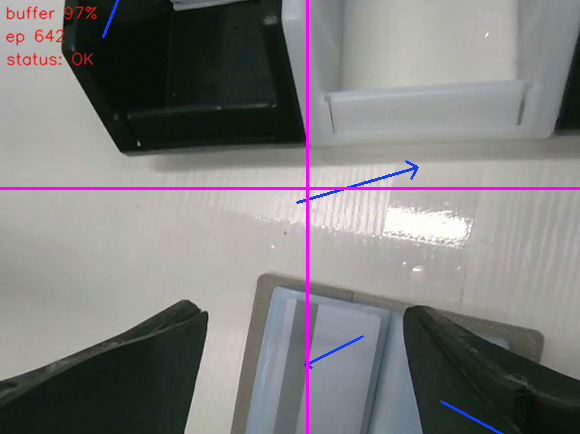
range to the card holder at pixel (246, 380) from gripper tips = 13.4 centimeters
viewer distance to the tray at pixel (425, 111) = 21.1 centimeters
